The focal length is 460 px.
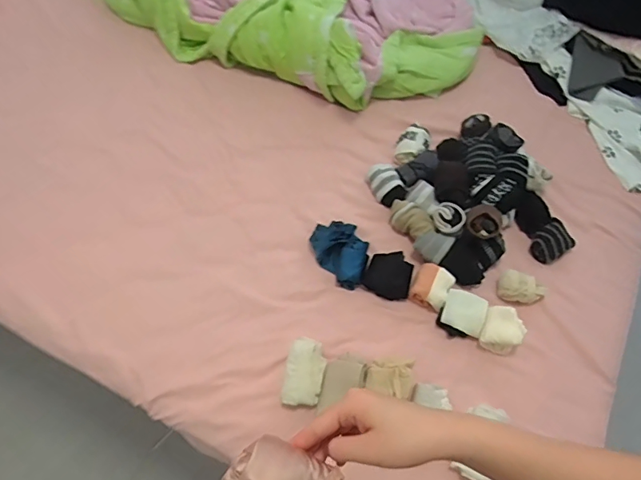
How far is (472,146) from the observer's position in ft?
2.93

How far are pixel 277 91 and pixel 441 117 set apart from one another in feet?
1.16

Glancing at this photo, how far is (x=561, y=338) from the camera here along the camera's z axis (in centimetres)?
78.1

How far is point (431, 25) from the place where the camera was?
1.08 metres

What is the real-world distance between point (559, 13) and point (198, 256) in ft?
3.16

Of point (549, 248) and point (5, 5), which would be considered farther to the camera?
point (5, 5)

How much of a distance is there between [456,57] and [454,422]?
88.8 centimetres

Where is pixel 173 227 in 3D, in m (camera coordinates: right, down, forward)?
(-0.270, -0.023, 0.870)

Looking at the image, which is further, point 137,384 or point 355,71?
point 355,71

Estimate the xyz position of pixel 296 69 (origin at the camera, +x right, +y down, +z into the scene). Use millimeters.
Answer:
(-48, -357, 988)

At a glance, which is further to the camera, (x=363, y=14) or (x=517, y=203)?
(x=363, y=14)

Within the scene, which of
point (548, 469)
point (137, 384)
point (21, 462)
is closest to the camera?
point (548, 469)

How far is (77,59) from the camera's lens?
1.07 metres

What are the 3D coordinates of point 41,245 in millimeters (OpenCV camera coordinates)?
(-491, 11, 840)

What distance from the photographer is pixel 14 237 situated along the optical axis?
2.782 ft

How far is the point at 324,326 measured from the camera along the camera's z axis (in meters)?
0.80

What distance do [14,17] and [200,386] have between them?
97.1 centimetres

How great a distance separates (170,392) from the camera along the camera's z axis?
2.424 feet

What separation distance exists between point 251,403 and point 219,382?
6.3 cm

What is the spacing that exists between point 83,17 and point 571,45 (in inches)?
44.50

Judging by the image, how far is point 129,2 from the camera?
1.06m

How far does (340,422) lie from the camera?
36.3cm

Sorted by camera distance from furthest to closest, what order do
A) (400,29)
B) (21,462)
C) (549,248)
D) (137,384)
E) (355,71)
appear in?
(21,462), (400,29), (355,71), (549,248), (137,384)
